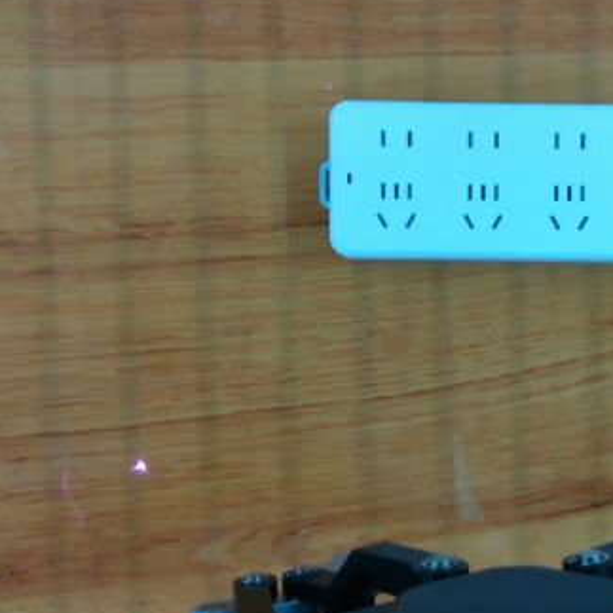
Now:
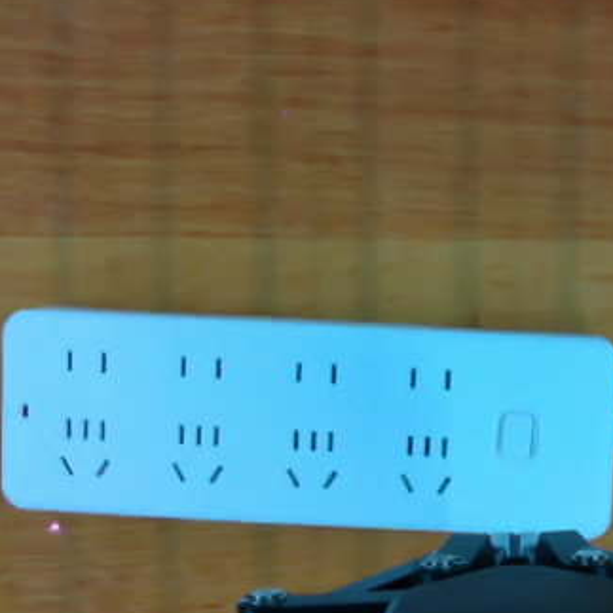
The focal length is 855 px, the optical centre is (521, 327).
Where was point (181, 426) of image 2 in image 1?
[469, 185]
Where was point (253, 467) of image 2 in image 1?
[525, 215]
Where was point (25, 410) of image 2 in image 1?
[349, 178]
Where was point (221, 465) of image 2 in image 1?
[500, 215]
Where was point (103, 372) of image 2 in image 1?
[409, 146]
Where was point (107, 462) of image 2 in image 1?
[413, 216]
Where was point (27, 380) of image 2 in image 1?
[350, 154]
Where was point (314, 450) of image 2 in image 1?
[570, 200]
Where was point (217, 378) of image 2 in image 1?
[496, 148]
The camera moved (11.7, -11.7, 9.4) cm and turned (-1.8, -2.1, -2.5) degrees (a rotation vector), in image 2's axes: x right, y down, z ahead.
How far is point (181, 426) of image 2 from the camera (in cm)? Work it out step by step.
Same point in image 1: (469, 185)
Lens distortion: small
Corrected for the turn = (469, 185) rotated by (1.8, 2.1, 2.5) degrees = (507, 156)
Shift in x = 507 - 181 = 326 px
Pixels from centre = 507 - 521 = -14 px
Depth = (focal length × move right - pixels from centre × move ahead) / shift = (855 × 11.7 - (-14) × 9.4) / 326 = (10003.5 - (-131.6)) / 326 = 10135.1 / 326 = 31.1 cm
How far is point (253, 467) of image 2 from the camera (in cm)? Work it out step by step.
Same point in image 1: (525, 215)
Lens distortion: small
Corrected for the turn = (525, 215) rotated by (1.8, 2.1, 2.5) degrees = (562, 188)
Shift in x = 562 - 253 = 309 px
Pixels from centre = 562 - 521 = 41 px
Depth = (focal length × move right - pixels from centre × move ahead) / shift = (855 × 11.7 - 41 × 9.4) / 309 = (10003.5 - 385.4) / 309 = 9618.1 / 309 = 31.1 cm
